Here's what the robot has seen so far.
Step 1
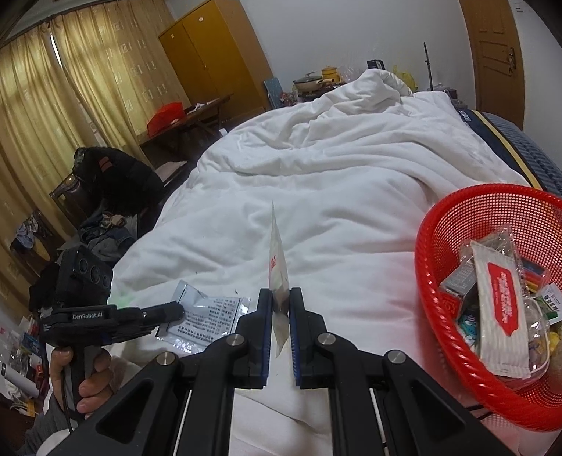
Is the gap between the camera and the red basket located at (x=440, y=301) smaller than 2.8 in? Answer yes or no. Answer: No.
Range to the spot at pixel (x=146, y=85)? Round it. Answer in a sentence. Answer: The estimated depth of the spot at pixel (x=146, y=85) from the camera is 66 in.
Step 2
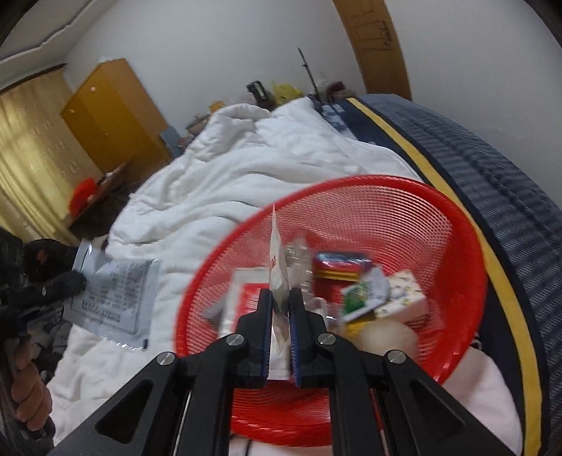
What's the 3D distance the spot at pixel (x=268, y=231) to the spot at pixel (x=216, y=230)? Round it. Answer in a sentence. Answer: The straight-line distance between the spot at pixel (x=268, y=231) and the spot at pixel (x=216, y=230) is 5 in.
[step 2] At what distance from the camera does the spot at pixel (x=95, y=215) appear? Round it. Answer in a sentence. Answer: The spot at pixel (x=95, y=215) sits 69 in from the camera.
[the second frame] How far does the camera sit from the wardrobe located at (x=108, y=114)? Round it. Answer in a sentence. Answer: From the look of it, the wardrobe located at (x=108, y=114) is 63 in from the camera.
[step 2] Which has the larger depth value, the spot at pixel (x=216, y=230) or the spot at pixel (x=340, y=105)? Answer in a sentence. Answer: Of the spot at pixel (x=216, y=230) and the spot at pixel (x=340, y=105), the one farther from the camera is the spot at pixel (x=340, y=105).
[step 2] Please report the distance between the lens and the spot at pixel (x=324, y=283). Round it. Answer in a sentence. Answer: The spot at pixel (x=324, y=283) has a depth from the camera of 12 in.
